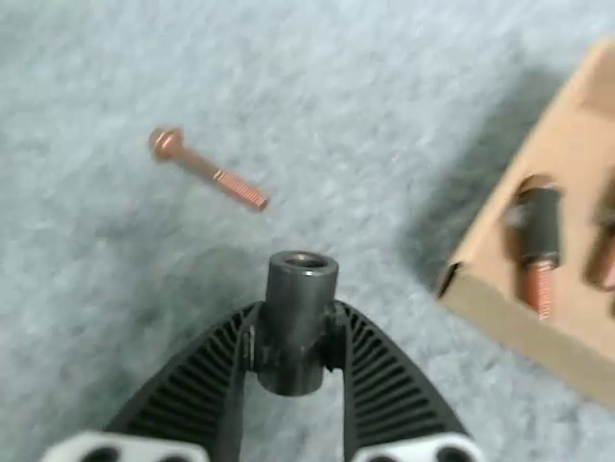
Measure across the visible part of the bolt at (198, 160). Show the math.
Actual size ≈ 7.5 cm
Edge pixels: (150, 135), (267, 196)
Size in pixels = √((267 − 150)² + (196 − 135)²) = 132 px
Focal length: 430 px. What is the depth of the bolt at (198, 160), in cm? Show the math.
Distance from the camera = focal length × actual size ÷ size in pixels = 430 × 7.5 ÷ 132 = 24.4 cm
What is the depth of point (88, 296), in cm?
20.4
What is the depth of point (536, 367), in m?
0.18
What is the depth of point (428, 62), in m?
0.27
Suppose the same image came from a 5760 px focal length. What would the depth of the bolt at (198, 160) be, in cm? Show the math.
Distance from the camera = focal length × actual size ÷ size in pixels = 5760 × 7.5 ÷ 132 = 327.3 cm
